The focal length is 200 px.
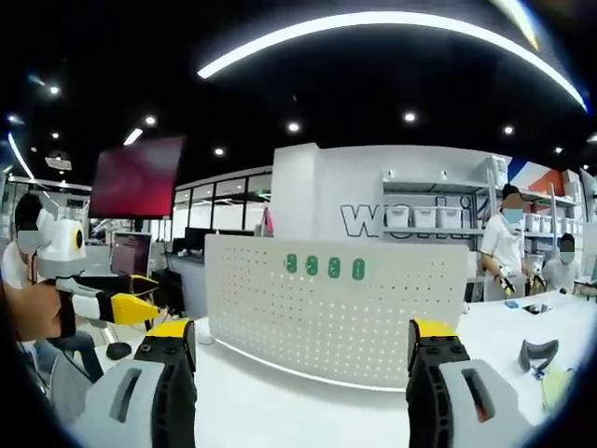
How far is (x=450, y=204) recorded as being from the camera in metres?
2.217

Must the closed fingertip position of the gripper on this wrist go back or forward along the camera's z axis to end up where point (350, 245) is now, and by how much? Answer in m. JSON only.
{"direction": "forward", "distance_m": 0.276}

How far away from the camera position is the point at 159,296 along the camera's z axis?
2.148 meters

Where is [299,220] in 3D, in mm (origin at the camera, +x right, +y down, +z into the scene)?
(-23, -150, 2808)

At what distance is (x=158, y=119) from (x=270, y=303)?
383.0 centimetres

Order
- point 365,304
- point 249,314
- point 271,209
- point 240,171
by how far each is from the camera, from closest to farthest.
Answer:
point 365,304 < point 249,314 < point 271,209 < point 240,171

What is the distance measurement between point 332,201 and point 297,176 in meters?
0.643

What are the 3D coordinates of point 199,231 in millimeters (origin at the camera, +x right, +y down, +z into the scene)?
(-1608, 9, 2816)

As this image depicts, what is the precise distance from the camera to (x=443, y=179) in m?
1.797

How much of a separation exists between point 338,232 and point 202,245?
2089 millimetres

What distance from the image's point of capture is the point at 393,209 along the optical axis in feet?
6.736

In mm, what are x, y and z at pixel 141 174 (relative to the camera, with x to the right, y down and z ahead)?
(-675, -242, 603)

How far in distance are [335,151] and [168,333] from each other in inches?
126.71

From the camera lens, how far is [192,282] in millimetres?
2193

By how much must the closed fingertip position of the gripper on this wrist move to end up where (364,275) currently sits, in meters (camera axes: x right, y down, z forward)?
(0.119, 0.037, 0.261)

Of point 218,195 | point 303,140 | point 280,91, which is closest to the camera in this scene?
point 280,91

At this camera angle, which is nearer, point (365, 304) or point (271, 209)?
point (365, 304)

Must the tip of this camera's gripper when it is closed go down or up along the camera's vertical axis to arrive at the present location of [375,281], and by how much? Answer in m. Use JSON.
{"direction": "down", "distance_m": 0.048}

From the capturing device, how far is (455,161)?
217.5cm

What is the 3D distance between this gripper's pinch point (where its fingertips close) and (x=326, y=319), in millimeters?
328

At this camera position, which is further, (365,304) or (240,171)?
(240,171)

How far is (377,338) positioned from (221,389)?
0.391 m

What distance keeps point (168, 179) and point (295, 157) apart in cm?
250.5

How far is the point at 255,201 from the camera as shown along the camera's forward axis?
4.079m

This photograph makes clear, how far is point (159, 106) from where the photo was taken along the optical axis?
6.840 feet

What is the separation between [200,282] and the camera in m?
2.148

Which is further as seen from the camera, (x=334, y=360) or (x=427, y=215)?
(x=427, y=215)
